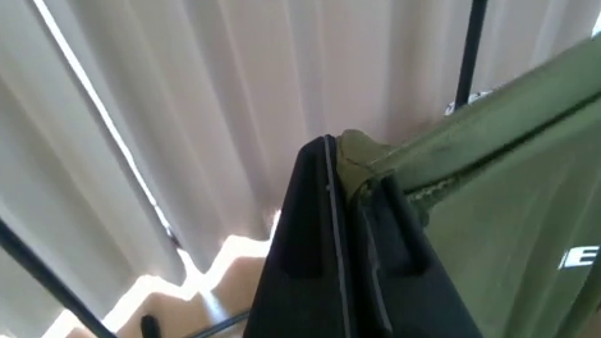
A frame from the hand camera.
Input: Tell me which of the point at (235, 165) and the point at (209, 243) is more distant from the lens. Reply in plain English.
Output: The point at (209, 243) is further away.
Input: Can you estimate how far the point at (376, 73) is from the point at (154, 265)? Reply in plain English.
Output: They're about 74.3 cm apart.
Input: What's the length of the vector from the point at (39, 18) to the point at (381, 127)? Reply in plain English.
Output: Close to 78.1 cm.
Input: Camera-to-point at (157, 307) range? Reply in plain English.
Output: Maybe 111.0 cm.
